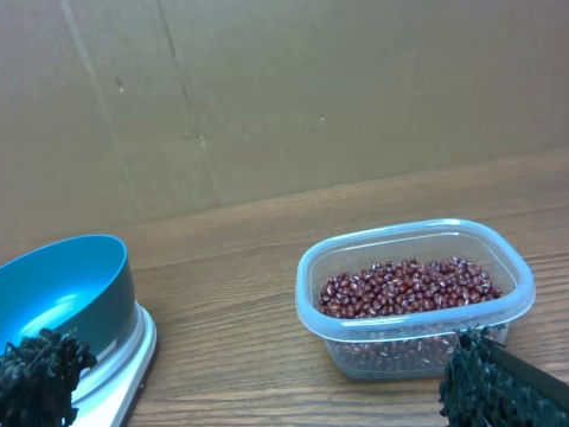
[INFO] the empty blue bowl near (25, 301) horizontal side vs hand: Left
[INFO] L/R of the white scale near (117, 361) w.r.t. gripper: Left
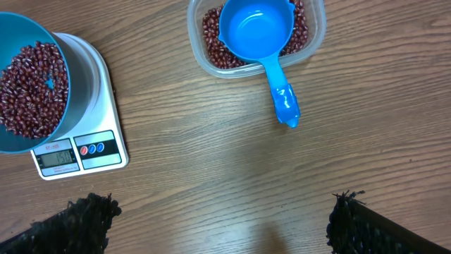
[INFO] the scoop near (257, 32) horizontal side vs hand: Right
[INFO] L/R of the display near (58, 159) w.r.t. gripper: Left
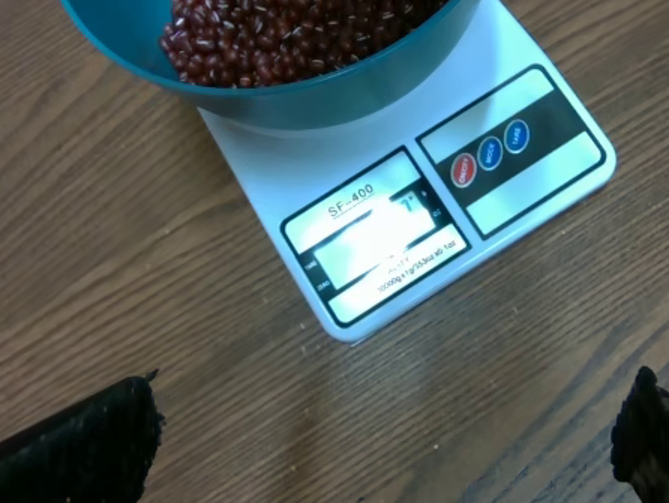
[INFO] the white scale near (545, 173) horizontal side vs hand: Right
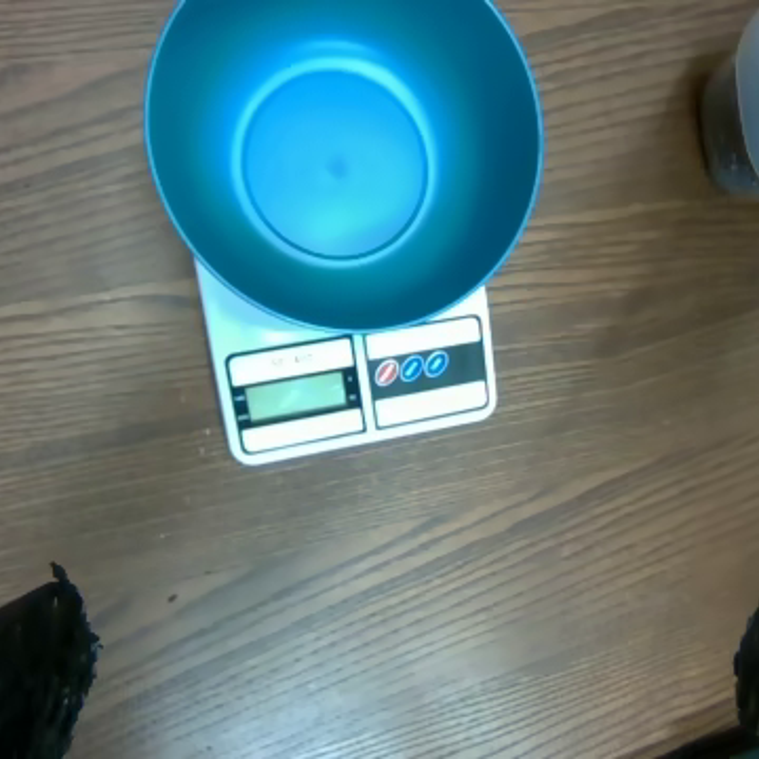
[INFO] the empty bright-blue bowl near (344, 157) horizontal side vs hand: Left
